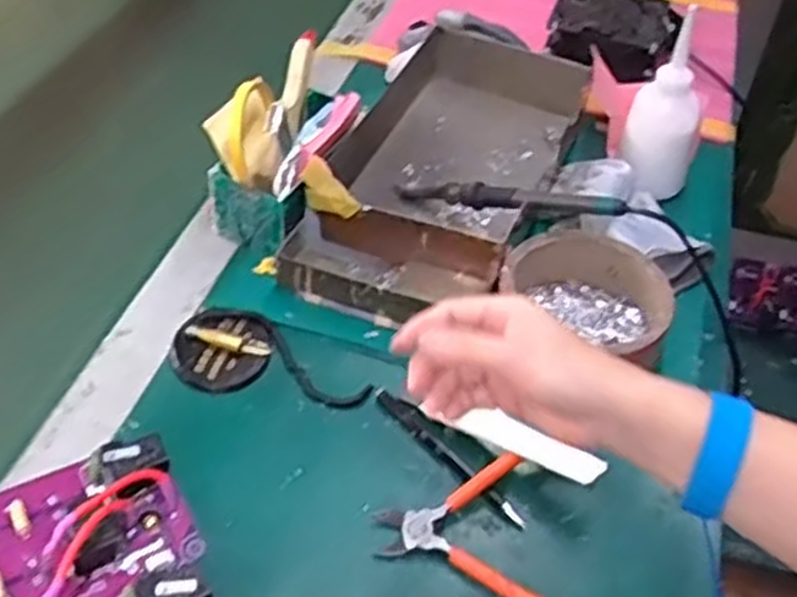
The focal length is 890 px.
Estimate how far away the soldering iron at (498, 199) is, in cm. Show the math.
Edge pixels: (395, 191), (626, 203)
Actual size across the line of sight ≈ 18.1 cm
Size in the image = √((626 - 395)² + (203 - 191)²) = 231 px
Depth = focal length · actual size / size in the image = 890 · 18.1 / 231 = 69.7 cm
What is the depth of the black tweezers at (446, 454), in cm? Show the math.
Edge pixels: (378, 390), (524, 524)
Actual size across the line of sight ≈ 13.2 cm
Size in the image = √((524 - 378)² + (524 - 390)²) = 198 px
Depth = focal length · actual size / size in the image = 890 · 13.2 / 198 = 59.3 cm
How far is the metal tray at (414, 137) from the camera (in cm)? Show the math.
Edge pixels: (507, 45), (364, 318)
Actual size across the line of sight ≈ 26.5 cm
Size in the image = √((507 - 364)² + (318 - 45)²) = 308 px
Depth = focal length · actual size / size in the image = 890 · 26.5 / 308 = 76.6 cm
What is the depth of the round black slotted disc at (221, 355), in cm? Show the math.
Edge pixels: (169, 350), (272, 350)
Actual size across the line of sight ≈ 7.4 cm
Size in the image = 272 - 169 = 103 px
Depth = focal length · actual size / size in the image = 890 · 7.4 / 103 = 63.9 cm
